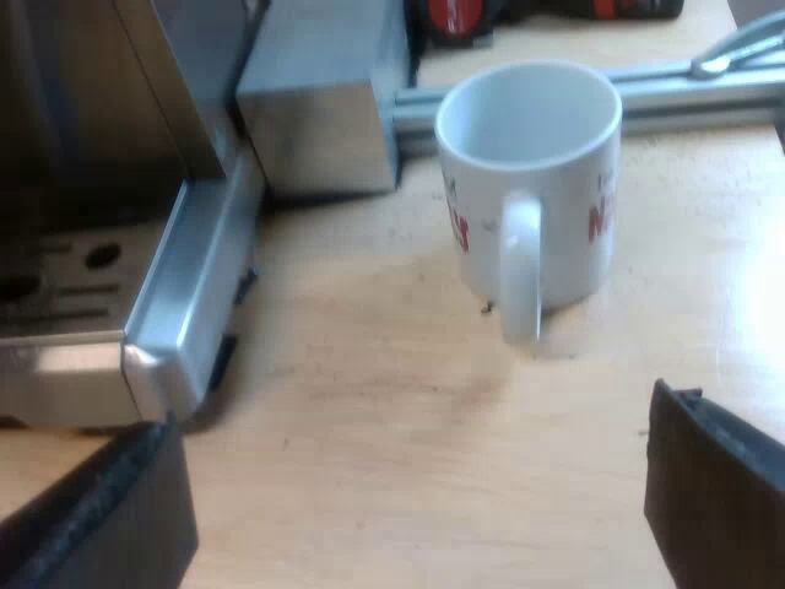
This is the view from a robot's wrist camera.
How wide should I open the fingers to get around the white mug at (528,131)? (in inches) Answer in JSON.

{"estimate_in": 3.0}

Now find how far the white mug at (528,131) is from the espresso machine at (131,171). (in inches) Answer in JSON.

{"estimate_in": 8.4}

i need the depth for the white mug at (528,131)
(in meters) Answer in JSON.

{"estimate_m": 0.380}

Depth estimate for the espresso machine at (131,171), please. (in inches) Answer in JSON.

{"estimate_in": 16.1}

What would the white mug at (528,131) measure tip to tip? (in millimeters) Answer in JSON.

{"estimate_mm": 118}

